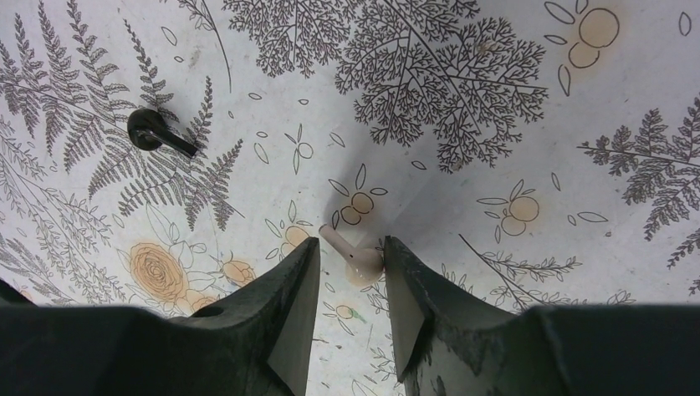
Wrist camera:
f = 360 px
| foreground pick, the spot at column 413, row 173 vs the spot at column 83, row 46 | The spot at column 413, row 173 |
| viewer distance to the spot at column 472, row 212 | 136mm |
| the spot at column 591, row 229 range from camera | 125mm |
